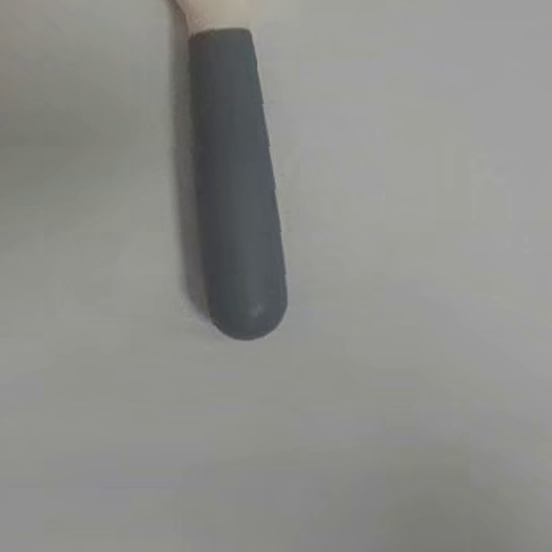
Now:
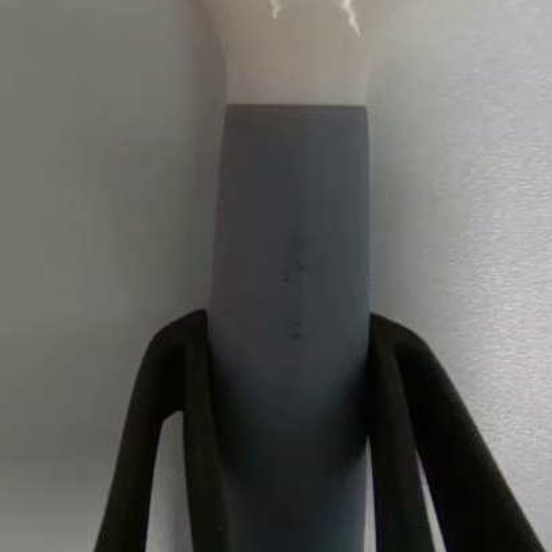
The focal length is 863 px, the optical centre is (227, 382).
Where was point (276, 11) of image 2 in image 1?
[195, 2]
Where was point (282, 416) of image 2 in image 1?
[223, 174]
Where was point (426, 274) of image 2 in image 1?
[288, 123]
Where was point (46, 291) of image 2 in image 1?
[104, 155]
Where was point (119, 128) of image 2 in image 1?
[131, 70]
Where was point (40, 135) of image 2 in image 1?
[95, 77]
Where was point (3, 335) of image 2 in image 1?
[85, 180]
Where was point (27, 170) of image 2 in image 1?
[90, 95]
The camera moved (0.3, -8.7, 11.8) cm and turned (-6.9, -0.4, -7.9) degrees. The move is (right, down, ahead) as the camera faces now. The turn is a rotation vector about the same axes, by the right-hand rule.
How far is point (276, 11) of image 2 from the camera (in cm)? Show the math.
Same point in image 1: (195, 2)
Lens distortion: small
With the camera's turn undone = (195, 2) rotated by (6.9, 0.4, 7.9) degrees = (263, -130)
Shift in y = -130 - 11 = -141 px
Pixels from centre = -130 - 382 = -512 px
Depth = (focal length * move down - pixels from centre * move ahead) / shift = (863 * (-8.7) - (-512) * 11.8) / (-141) = (-7508.1 - (-6041.6)) / (-141) = -1466.5 / (-141) = 10.4 cm
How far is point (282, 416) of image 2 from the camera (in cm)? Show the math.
Same point in image 1: (223, 174)
Lens distortion: small
With the camera's turn undone = (223, 174) rotated by (6.9, 0.4, 7.9) degrees = (266, 62)
Shift in y = 62 - 416 = -354 px
Pixels from centre = 62 - 382 = -320 px
Depth = (focal length * move down - pixels from centre * move ahead) / shift = (863 * (-8.7) - (-320) * 11.8) / (-354) = (-7508.1 - (-3776)) / (-354) = -3732.1 / (-354) = 10.5 cm
